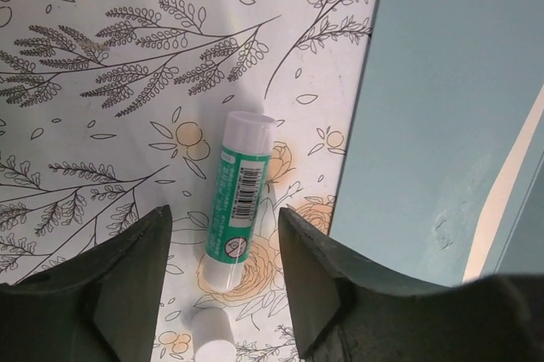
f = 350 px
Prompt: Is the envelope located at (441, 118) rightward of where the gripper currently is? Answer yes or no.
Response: Yes.

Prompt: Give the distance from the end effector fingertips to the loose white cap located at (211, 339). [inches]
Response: 2.3 inches.

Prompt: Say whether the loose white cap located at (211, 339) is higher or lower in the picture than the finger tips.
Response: Lower.

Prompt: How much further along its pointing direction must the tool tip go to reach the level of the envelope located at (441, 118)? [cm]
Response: 3.9 centimetres.

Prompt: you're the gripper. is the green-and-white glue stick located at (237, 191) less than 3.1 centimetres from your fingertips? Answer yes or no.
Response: Yes.

